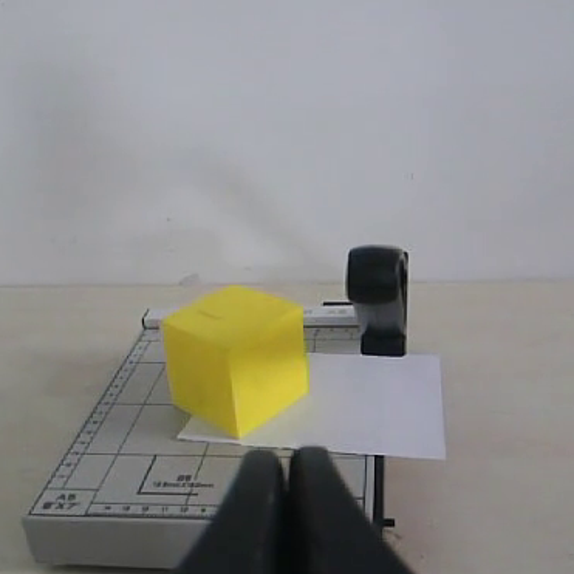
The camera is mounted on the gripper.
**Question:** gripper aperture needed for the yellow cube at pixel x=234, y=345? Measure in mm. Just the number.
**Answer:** 81

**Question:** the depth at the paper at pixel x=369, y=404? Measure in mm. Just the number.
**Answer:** 450

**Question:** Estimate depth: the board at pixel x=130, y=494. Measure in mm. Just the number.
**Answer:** 395

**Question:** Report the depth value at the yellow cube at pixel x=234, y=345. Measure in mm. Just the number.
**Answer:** 410

